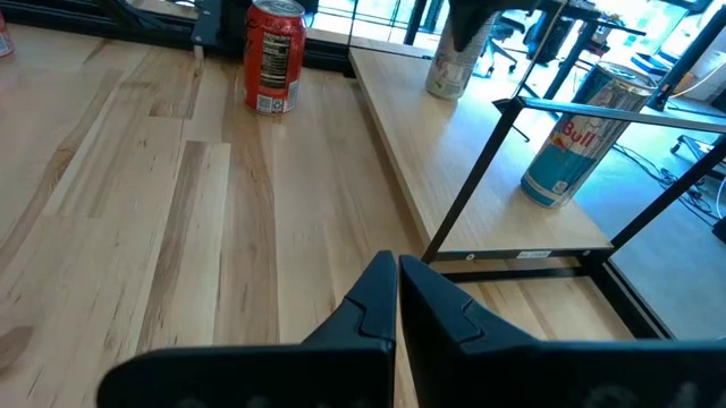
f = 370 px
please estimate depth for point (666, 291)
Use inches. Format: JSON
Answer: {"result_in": 67.5}
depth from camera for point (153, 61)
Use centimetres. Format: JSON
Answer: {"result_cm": 48.2}
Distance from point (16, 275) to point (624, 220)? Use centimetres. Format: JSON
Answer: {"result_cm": 251.2}
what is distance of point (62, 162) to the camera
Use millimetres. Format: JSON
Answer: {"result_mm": 320}
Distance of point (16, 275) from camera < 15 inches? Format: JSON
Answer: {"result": true}
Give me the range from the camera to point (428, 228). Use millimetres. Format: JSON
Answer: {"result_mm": 309}
